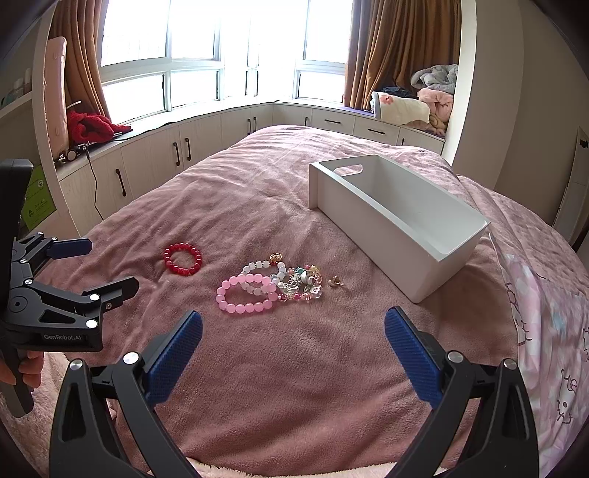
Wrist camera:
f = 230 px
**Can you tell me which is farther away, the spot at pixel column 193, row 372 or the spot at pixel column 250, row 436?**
spot at pixel column 193, row 372

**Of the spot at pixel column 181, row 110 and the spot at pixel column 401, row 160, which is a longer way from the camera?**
spot at pixel column 181, row 110

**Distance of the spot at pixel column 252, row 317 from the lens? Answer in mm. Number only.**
266

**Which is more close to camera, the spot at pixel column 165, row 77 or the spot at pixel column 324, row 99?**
spot at pixel column 165, row 77

